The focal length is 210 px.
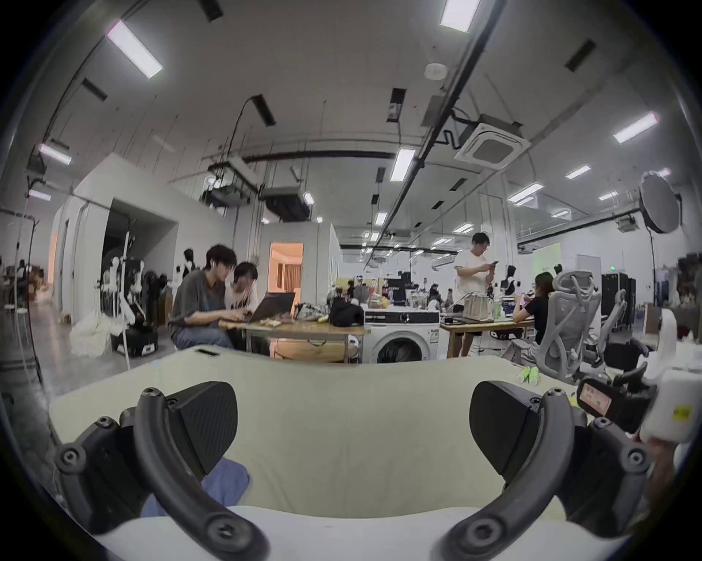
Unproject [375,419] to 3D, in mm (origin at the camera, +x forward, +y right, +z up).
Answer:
(575, 79, -447)

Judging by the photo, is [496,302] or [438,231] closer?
[496,302]

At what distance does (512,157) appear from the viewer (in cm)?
239.3

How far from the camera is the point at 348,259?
8.796 metres

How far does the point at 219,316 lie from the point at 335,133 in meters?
5.428

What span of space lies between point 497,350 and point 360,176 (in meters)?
6.866

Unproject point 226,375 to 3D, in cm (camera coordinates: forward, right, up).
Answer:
(75.4, -55.2, -41.8)

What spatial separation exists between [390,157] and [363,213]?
5201 millimetres

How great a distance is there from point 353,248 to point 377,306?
7.402 meters

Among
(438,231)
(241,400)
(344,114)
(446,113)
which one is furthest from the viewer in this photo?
(438,231)

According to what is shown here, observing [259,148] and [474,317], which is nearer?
[474,317]

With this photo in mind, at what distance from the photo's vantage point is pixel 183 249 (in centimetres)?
381.7

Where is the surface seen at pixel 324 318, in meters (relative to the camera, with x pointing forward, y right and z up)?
(1.507, -0.193, -0.273)

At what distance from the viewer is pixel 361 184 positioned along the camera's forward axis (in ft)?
24.674

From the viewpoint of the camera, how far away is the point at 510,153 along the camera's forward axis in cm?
231.3

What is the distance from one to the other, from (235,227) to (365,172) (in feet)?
15.644

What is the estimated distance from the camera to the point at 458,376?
89.2cm

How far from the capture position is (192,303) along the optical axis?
1.158 metres

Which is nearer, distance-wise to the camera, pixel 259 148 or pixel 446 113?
pixel 446 113

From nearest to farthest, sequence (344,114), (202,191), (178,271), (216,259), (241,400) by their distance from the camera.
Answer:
1. (241,400)
2. (216,259)
3. (178,271)
4. (344,114)
5. (202,191)

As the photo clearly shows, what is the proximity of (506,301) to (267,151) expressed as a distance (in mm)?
6631

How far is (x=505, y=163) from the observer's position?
260.3 cm

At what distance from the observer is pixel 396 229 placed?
9401 mm
